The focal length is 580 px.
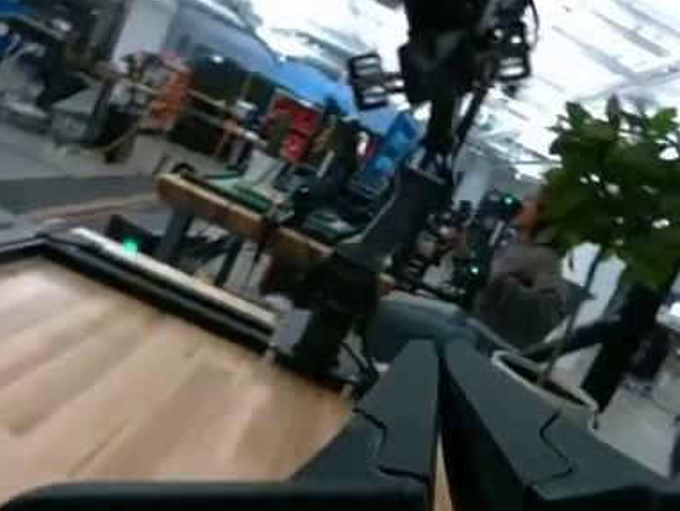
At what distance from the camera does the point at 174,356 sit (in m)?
0.641

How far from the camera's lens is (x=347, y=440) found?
0.067m

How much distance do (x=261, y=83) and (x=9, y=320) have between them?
503.0 cm

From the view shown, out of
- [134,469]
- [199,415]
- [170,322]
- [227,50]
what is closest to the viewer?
[134,469]

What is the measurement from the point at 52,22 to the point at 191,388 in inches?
229.08

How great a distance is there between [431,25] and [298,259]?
1.165m

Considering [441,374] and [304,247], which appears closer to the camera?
[441,374]

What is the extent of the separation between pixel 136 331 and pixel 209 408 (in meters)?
0.154

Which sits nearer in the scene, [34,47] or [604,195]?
[604,195]

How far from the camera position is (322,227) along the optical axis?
195.6 centimetres

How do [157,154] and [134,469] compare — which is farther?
[157,154]

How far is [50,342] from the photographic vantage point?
56.4 cm

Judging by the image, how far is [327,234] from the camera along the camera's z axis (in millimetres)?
1916

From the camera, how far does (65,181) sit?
446.0 centimetres

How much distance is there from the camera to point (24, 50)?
546.2 centimetres

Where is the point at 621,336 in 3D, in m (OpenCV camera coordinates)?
(0.362, 0.104, 0.706)

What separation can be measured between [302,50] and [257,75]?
0.460 meters

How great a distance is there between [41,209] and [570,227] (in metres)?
3.669

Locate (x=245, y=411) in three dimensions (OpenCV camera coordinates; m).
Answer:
(-0.094, 0.158, 0.594)

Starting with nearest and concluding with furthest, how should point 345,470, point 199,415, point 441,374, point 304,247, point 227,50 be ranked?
point 345,470
point 441,374
point 199,415
point 304,247
point 227,50

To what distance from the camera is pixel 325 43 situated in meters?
5.222

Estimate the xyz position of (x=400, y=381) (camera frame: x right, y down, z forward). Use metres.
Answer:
(0.009, 0.019, 0.084)

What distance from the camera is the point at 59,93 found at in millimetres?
5538
